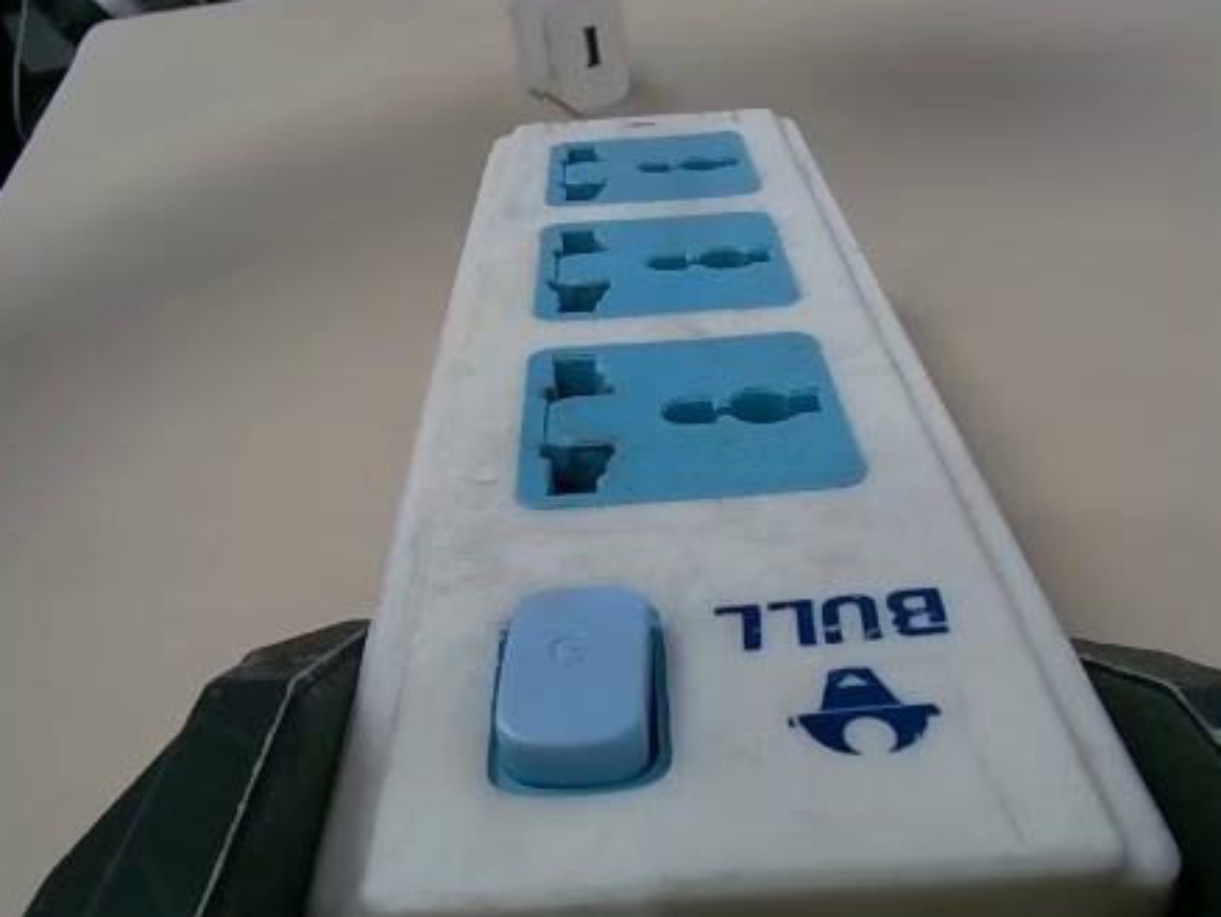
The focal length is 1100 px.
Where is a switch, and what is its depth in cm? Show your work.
Pixel: (575, 692)
Endpoints: (494, 691), (664, 691)
Apparent size = 664 - 494 = 170 px
Physical size ≈ 1.2 cm
Depth = focal length × physical size / apparent size = 1100 × 1.2 / 170 = 7.8 cm
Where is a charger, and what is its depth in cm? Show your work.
Pixel: (570, 32)
Endpoints: (515, 43), (623, 27)
Apparent size = √((623 - 515)² + (43 - 27)²) = 109 px
Physical size ≈ 3.1 cm
Depth = focal length × physical size / apparent size = 1100 × 3.1 / 109 = 31.3 cm
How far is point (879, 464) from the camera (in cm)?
9.9
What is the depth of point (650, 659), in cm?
7.7
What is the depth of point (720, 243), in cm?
14.3
